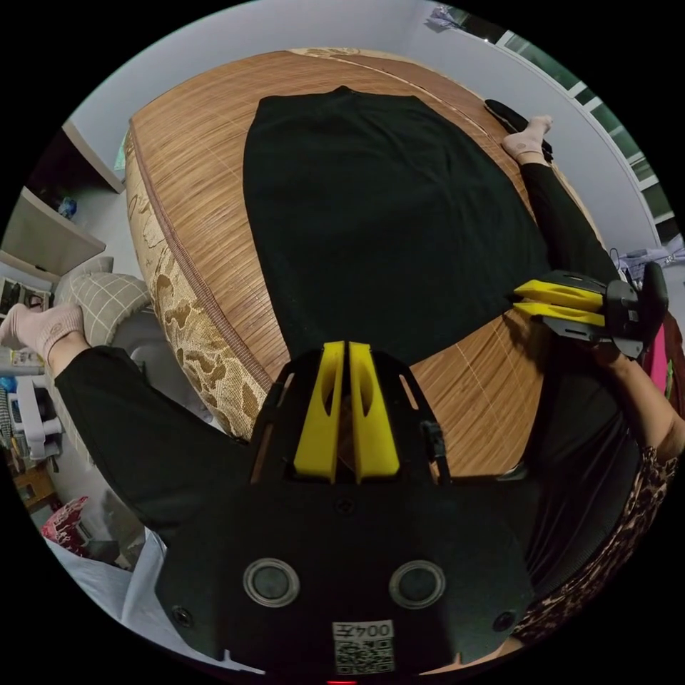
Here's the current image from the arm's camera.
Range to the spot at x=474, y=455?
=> 0.328 meters
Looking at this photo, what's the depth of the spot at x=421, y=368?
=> 0.315 meters
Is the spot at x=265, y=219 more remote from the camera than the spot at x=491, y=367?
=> no
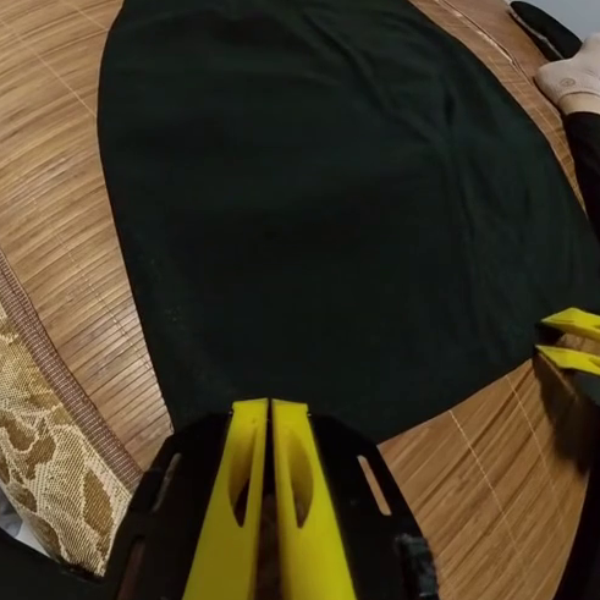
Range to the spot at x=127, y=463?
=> 0.228 meters
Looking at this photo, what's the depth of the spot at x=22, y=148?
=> 0.302 meters
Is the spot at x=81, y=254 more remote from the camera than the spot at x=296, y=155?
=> no
